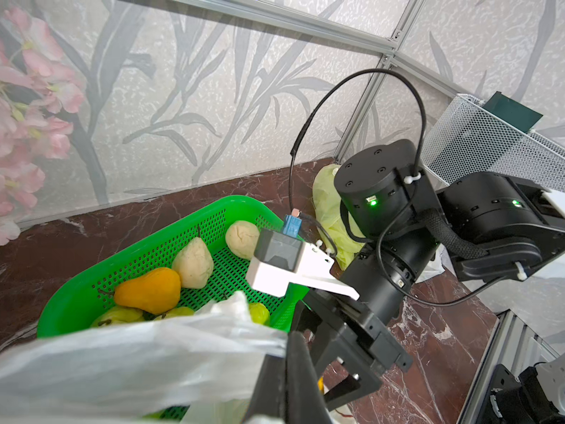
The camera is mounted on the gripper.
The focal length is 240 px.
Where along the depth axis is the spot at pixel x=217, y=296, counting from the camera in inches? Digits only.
18.2
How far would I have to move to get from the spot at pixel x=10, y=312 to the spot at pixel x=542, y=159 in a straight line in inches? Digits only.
41.4
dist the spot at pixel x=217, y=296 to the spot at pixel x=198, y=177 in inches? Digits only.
12.8
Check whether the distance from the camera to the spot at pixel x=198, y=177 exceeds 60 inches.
No
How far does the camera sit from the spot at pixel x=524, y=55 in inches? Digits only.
21.9
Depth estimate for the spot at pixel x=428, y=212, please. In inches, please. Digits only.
7.6
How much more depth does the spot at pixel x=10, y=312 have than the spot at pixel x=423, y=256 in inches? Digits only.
5.6
